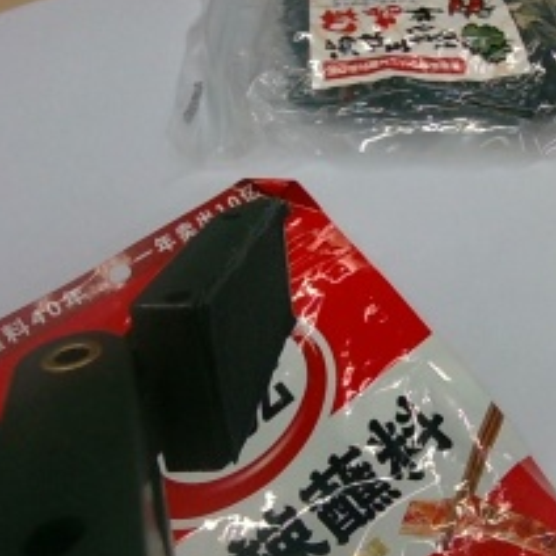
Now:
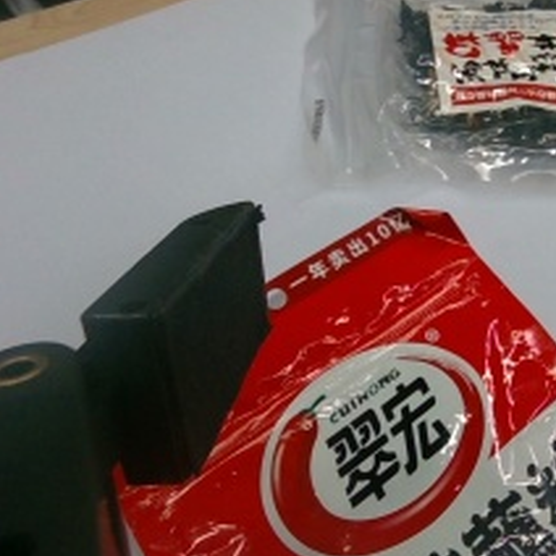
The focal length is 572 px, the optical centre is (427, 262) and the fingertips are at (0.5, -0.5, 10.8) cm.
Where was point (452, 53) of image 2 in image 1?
[328, 30]
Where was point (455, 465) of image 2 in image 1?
[295, 425]
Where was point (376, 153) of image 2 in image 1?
[246, 131]
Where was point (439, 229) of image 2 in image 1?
[290, 198]
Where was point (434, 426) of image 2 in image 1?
[276, 388]
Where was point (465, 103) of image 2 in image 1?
[337, 77]
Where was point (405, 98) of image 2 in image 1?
[277, 75]
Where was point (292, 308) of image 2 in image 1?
[134, 281]
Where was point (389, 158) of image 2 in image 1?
[259, 135]
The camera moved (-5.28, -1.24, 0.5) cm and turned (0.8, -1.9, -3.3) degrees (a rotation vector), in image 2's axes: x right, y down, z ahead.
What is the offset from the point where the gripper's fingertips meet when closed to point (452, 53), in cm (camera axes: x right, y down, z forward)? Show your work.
Match in image 1: (328, 30)
Lens distortion: small
With the camera's turn undone = (328, 30) rotated by (-0.8, 1.9, 3.3) degrees = (361, 36)
Disparity in x = 361 - 452 = -91 px
Pixels from centre = 361 - 427 = -66 px
Depth = (focal length * move right - pixels from centre * move ahead) / disparity = (572 * (-5.28) - (-66) * 0.5) / (-91) = (-3020.16 - (-33)) / (-91) = -2987.16 / (-91) = 32.8 cm
Right of the camera = (x - centre x) * depth / focal length = (452 - 427) * 32.8 / 572 = 1.4 cm
Down from the camera = (y - centre y) * depth / focal length = (53 - 262) * 32.8 / 572 = -12.0 cm
From the fingertips = (right, down, depth) - fingertips = (1.4, -12.0, 32.8) - (0.5, -0.5, 10.8) = (0.9, -11.5, 22.0) cm
Between the fingers? no
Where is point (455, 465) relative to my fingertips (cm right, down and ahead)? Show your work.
Match in image 1: (295, 425)
Lens distortion: small
With the camera's turn undone = (295, 425) rotated by (-0.8, 1.9, 3.3) degrees = (305, 425)
Disparity in x = 305 - 455 = -150 px
Pixels from centre = 305 - 427 = -122 px
Depth = (focal length * move right - pixels from centre * move ahead) / disparity = (572 * (-5.28) - (-122) * 0.5) / (-150) = (-3020.16 - (-61)) / (-150) = -2959.16 / (-150) = 19.7 cm
Right of the camera = (x - centre x) * depth / focal length = (455 - 427) * 19.7 / 572 = 1.0 cm
Down from the camera = (y - centre y) * depth / focal length = (465 - 262) * 19.7 / 572 = 7.0 cm
From the fingertips = (right, down, depth) - fingertips = (1.0, 7.0, 19.7) - (0.5, -0.5, 10.8) = (0.5, 7.5, 8.9) cm
Between the fingers? no
